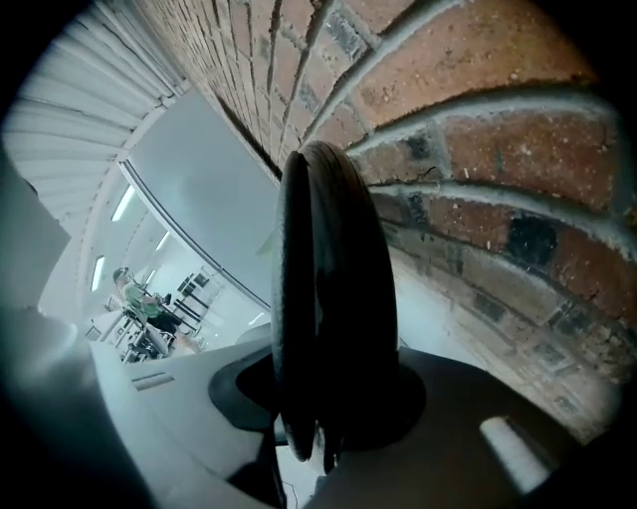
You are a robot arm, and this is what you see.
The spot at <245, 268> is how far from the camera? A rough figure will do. It's 735 millimeters away.
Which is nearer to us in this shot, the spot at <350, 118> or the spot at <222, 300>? Going with the spot at <350, 118>.
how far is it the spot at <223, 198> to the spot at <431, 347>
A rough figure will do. About 970 millimeters apart.
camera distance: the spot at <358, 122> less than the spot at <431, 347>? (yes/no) Yes.
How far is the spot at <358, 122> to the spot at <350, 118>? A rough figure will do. It's about 11 millimeters.
